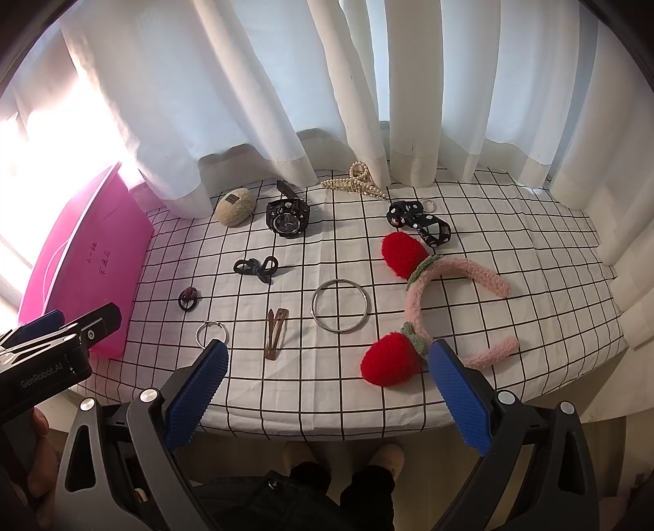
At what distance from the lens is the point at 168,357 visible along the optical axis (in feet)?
1.022

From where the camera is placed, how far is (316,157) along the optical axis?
0.441 meters

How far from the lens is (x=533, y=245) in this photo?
315 mm

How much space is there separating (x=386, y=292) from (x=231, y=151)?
37.9cm

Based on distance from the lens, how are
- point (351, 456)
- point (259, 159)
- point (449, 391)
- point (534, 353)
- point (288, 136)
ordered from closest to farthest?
point (449, 391), point (534, 353), point (288, 136), point (259, 159), point (351, 456)

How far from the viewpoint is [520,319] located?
0.882ft

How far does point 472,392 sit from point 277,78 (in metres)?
0.443

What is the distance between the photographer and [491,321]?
277mm

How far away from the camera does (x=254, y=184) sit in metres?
0.469

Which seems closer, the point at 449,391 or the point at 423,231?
the point at 449,391

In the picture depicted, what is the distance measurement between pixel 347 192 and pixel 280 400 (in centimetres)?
34.2

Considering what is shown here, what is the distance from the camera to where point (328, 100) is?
0.326 metres

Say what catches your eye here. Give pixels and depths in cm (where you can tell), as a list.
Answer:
- large bangle [338, 306]
- black dotted bow [421, 221]: 32.9 cm
- pink strawberry headband [414, 300]: 27.6 cm

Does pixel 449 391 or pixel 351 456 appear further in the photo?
pixel 351 456

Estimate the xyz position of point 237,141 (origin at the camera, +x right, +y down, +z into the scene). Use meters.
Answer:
(-0.170, -0.254, 0.396)

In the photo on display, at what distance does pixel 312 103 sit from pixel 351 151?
0.108 m

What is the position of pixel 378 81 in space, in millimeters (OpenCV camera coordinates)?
(77, -308, 299)

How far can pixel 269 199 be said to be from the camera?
17.22 inches
